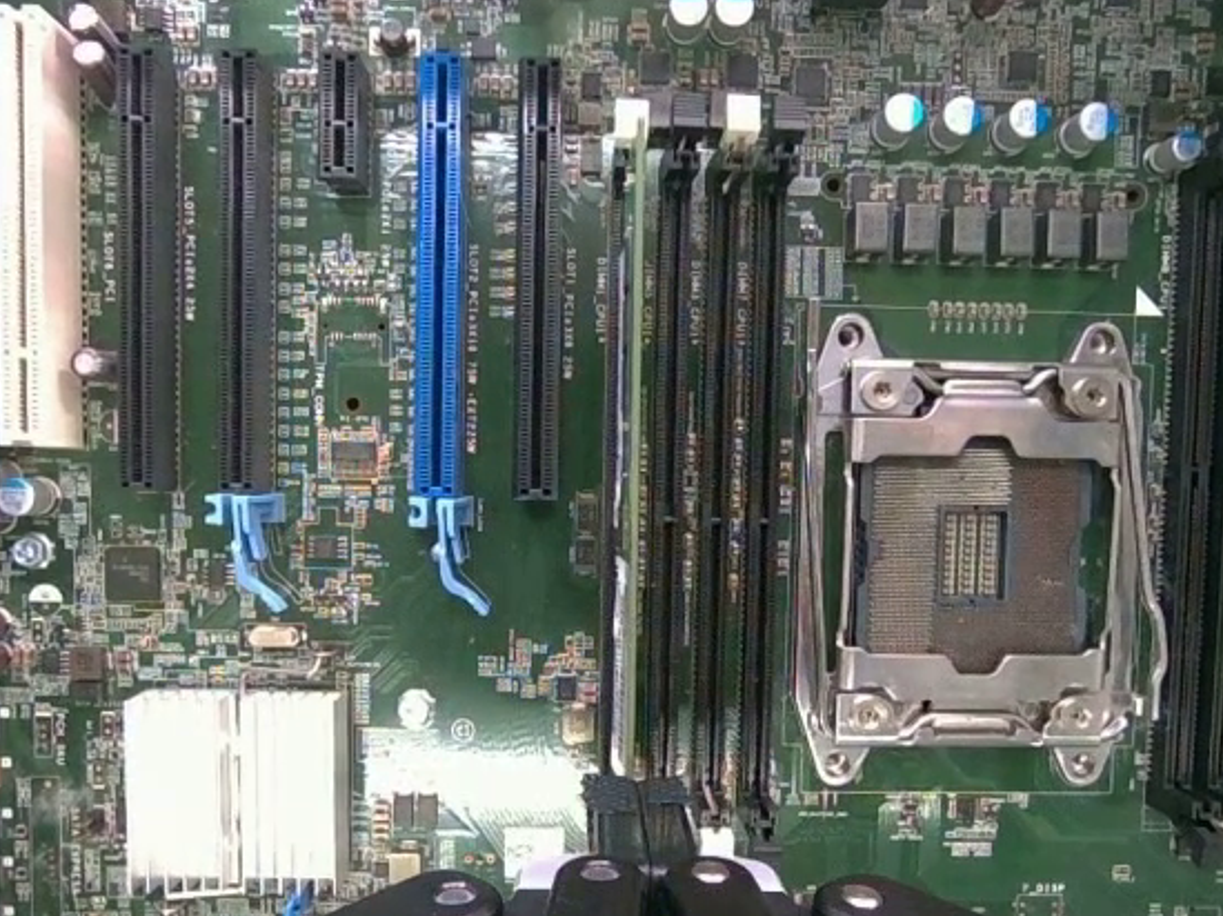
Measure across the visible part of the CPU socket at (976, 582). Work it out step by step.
True size ≈ 8.3 cm
Edges: (976, 363), (976, 745)
Size in pixels = 745 - 363 = 382 px
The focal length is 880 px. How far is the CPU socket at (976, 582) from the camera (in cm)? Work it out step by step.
Depth = focal length · true size / size in pixels = 880 · 8.3 / 382 = 19.1 cm
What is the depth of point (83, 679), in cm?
18.9
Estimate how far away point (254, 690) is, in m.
0.189
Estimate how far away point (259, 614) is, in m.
0.190
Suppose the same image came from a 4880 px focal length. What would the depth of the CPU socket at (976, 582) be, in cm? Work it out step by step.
Depth = focal length · true size / size in pixels = 4880 · 8.3 / 382 = 106.0 cm
